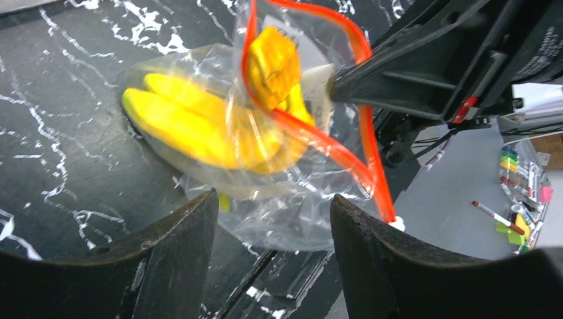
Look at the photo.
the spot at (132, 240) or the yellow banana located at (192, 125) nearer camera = The spot at (132, 240).
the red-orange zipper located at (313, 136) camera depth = 8 inches.
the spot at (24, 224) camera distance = 9 inches.
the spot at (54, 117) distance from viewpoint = 10 inches.
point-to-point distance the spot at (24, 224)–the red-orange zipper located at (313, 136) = 10 inches.
